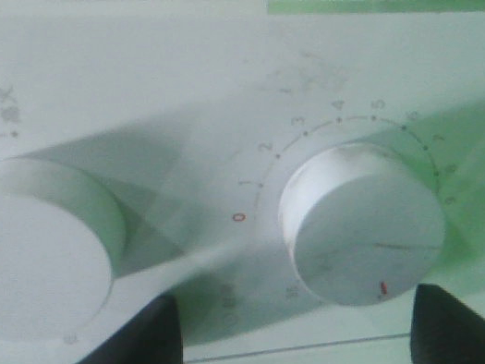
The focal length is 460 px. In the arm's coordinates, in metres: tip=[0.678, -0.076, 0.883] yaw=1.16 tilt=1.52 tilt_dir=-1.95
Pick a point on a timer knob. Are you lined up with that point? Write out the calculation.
Timer knob: at (362, 226)
Going straight down, the gripper lands at: (284, 325)
Offset right in the picture ~ 0.008 m
Offset up in the picture ~ 0.032 m
Picture right, in the arm's axes = (cos(yaw), sin(yaw)) = (cos(1.16), sin(1.16)) = (0.399, 0.917)
Picture up, in the arm's axes = (-sin(yaw), cos(yaw)) = (-0.917, 0.399)
Move = offset right * picture right + offset up * picture up = 0.008 * (0.399, 0.917) + 0.032 * (-0.917, 0.399) = (-0.026, 0.020) m
Goal = tip + move = (0.678, -0.076) + (-0.026, 0.020) = (0.652, -0.056) m
Distance to move = sqrt((-0.026)**2 + 0.020**2) = 0.033 m
Lined up (within 0.02 m)? 0.033 >= 0.02, so no
